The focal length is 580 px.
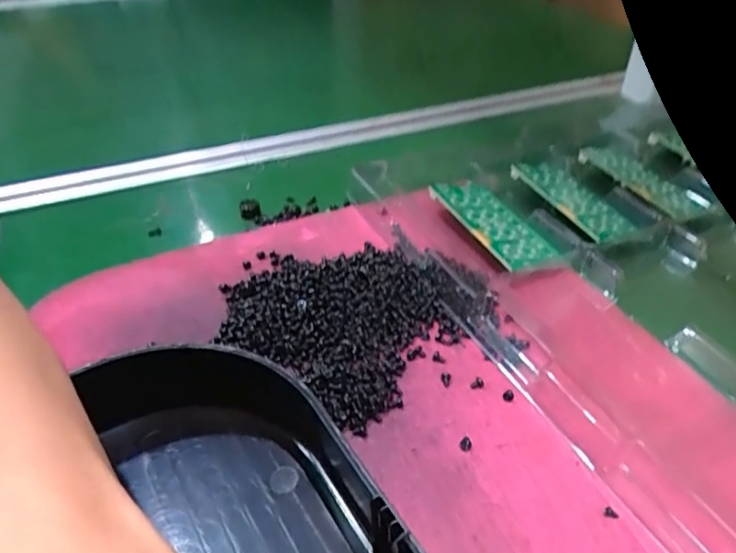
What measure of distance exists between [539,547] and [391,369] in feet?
0.34

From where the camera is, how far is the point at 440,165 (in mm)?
521

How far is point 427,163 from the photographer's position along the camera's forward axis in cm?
51.1

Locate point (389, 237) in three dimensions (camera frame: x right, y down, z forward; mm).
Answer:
(14, -25, 372)

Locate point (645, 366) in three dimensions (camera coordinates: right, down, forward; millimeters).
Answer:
(140, 45, 294)

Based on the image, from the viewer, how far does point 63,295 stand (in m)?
0.34

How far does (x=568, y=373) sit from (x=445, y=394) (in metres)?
0.06

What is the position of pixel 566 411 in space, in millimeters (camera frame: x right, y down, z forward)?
(91, 62, 269)

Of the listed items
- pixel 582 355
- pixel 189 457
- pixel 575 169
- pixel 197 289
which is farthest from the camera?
pixel 575 169

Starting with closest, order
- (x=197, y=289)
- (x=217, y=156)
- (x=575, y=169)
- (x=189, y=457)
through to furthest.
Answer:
(x=189, y=457) < (x=197, y=289) < (x=575, y=169) < (x=217, y=156)

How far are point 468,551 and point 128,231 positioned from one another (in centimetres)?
29.6

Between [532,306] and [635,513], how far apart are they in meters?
0.12

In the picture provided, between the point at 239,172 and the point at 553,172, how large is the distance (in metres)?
0.24

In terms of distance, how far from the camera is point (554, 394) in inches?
10.83

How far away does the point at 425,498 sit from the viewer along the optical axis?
23.8 centimetres

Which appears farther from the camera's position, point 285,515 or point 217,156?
point 217,156

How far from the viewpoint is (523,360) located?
0.972 ft

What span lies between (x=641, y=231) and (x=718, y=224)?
0.206 feet

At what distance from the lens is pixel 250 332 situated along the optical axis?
0.30 meters

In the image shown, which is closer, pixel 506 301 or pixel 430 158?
pixel 506 301

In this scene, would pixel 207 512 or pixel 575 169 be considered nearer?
pixel 207 512

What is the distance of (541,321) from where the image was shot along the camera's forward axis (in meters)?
0.32

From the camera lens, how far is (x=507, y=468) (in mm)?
250
